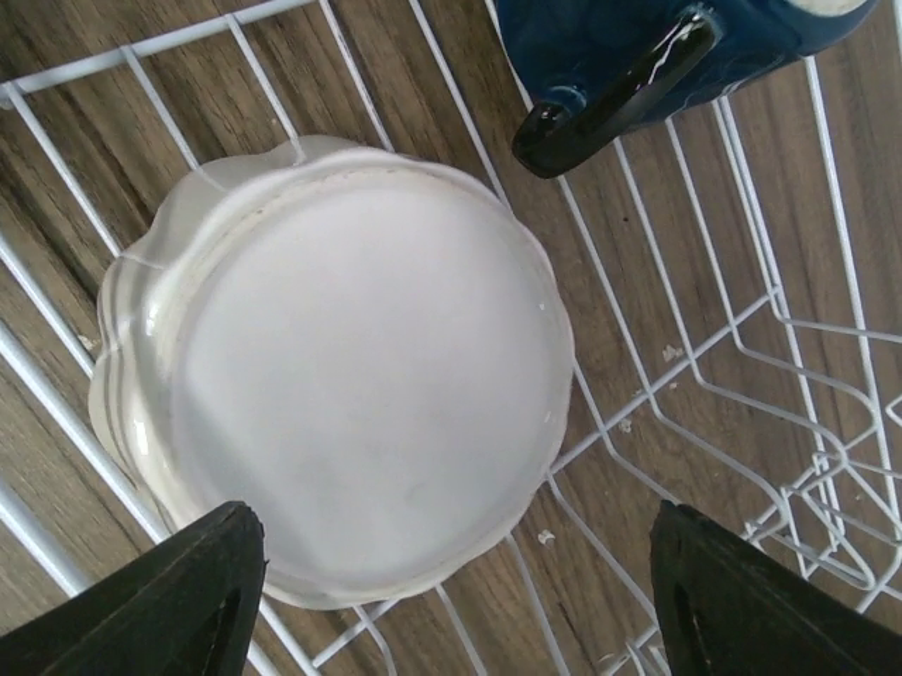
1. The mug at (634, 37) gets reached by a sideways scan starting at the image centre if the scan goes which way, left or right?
right
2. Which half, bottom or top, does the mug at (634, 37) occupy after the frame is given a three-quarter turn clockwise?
top
